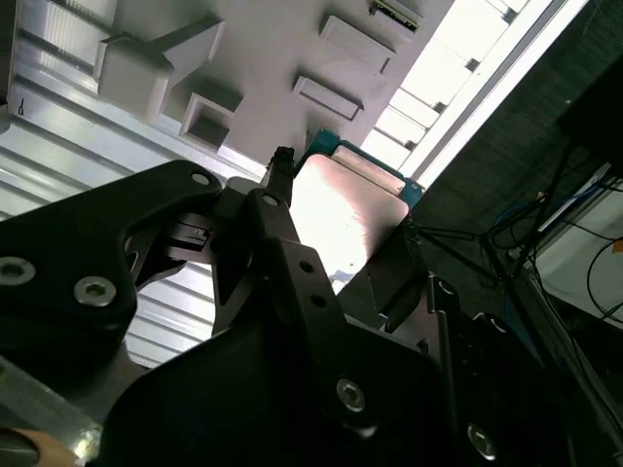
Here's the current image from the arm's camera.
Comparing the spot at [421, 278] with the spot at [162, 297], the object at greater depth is the spot at [162, 297].
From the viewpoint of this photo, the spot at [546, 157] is 1.22 m away.
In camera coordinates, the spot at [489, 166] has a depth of 1.26 m.
